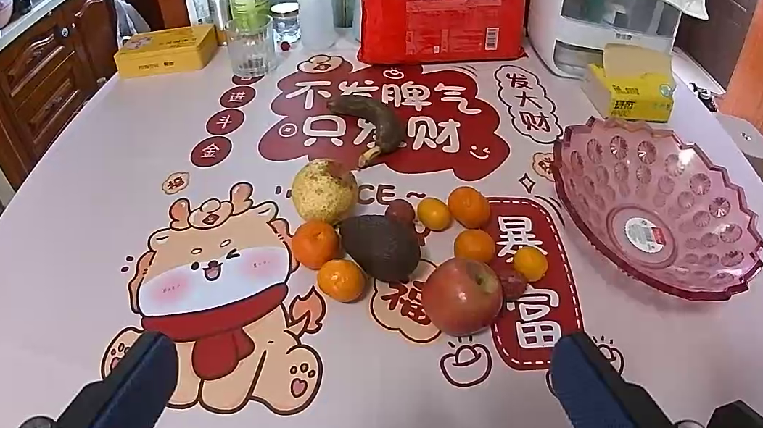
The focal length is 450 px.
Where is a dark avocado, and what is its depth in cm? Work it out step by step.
Position in the image: (380, 246)
Edges: (338, 226), (417, 264)
Size in pixels = sqrt((417 - 338)^2 + (264 - 226)^2) = 88 px
True size ≈ 8.1 cm
Distance = focal length * true size / size in pixels = 450 * 8.1 / 88 = 41.4 cm
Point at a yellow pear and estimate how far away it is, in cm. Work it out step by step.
Position in the image: (325, 191)
Edges: (300, 217), (347, 169)
Size in pixels = sqrt((347 - 300)^2 + (217 - 169)^2) = 67 px
True size ≈ 6.7 cm
Distance = focal length * true size / size in pixels = 450 * 6.7 / 67 = 45.0 cm
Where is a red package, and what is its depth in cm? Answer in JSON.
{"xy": [442, 22], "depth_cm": 65.8}
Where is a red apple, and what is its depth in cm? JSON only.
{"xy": [461, 295], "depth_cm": 34.8}
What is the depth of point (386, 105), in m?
0.578
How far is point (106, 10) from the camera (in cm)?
161.2
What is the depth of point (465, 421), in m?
0.319
